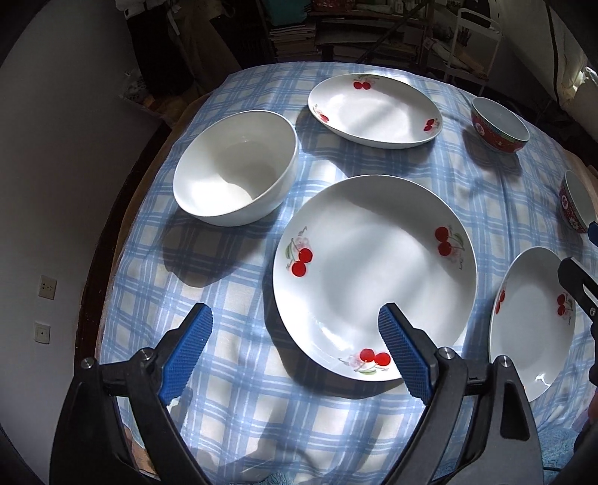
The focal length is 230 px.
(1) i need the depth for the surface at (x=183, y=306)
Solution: 22.2 cm
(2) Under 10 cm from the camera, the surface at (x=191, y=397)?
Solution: Nope
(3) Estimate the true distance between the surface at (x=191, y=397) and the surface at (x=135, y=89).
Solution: 105.7 cm
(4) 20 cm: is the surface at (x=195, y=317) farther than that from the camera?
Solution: Nope
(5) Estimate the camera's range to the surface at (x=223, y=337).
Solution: 20.6 cm
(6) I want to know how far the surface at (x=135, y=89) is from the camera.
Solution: 61.4 cm
